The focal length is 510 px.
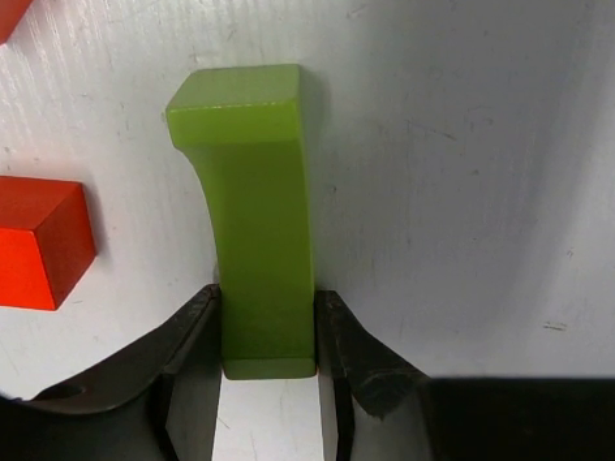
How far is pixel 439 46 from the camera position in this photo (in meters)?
0.111

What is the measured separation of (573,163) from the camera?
4.85 inches

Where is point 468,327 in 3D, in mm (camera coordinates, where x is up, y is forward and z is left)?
(-29, 153, -48)

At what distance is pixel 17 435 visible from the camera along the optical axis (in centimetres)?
4.2

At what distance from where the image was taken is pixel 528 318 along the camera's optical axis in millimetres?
150

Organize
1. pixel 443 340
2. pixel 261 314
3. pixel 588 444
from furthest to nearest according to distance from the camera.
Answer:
pixel 443 340, pixel 261 314, pixel 588 444

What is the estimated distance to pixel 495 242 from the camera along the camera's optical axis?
0.136 m

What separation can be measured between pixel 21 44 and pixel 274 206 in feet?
0.228

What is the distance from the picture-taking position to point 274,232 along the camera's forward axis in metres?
0.121

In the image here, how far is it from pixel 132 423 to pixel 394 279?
9.4 cm

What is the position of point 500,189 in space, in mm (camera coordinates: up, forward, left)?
(10, 128, -48)

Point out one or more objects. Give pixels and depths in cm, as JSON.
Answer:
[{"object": "lime-green curved bar", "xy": [254, 225], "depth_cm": 12.0}]

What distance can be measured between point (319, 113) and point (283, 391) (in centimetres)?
9.9

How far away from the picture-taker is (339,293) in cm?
14.9

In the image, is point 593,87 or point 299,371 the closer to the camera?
point 593,87

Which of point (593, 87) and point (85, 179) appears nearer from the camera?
point (593, 87)

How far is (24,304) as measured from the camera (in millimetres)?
128
